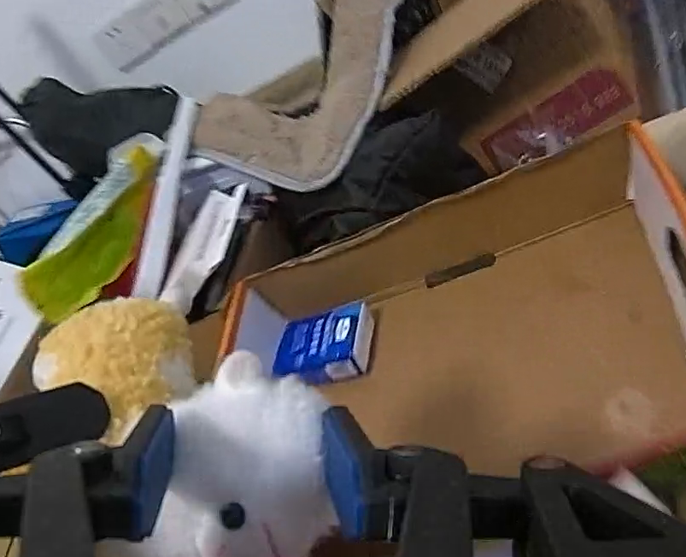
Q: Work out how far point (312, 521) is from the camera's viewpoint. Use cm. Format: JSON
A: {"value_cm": 13.7}
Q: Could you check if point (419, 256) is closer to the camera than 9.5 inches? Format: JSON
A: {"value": false}
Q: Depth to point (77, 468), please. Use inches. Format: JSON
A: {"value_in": 3.4}
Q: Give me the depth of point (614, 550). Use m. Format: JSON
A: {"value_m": 0.066}
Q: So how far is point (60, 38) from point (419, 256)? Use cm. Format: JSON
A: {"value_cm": 81.1}
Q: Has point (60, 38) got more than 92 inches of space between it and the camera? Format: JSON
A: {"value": false}
